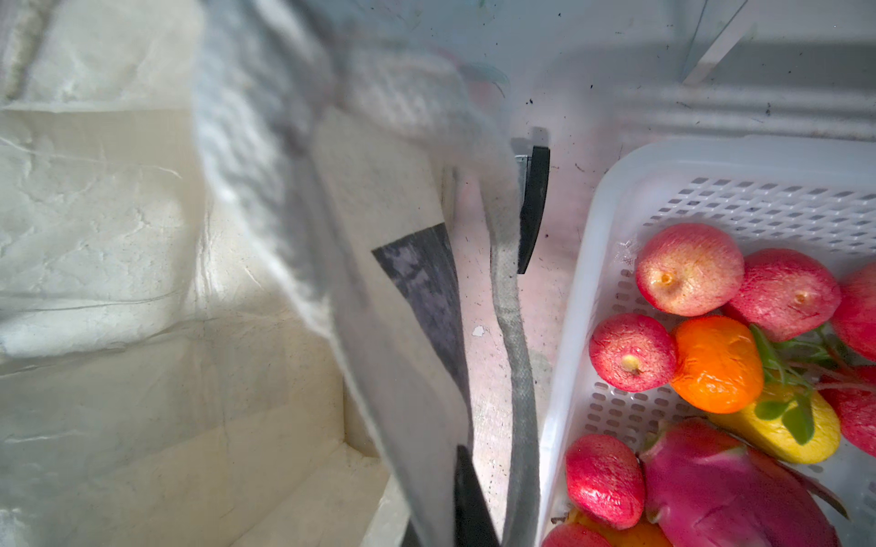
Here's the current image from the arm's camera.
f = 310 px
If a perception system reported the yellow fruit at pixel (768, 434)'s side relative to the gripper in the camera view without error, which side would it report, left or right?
Right

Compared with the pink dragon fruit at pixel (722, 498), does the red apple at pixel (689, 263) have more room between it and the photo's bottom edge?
Yes

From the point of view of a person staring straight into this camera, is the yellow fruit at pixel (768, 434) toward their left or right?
Left

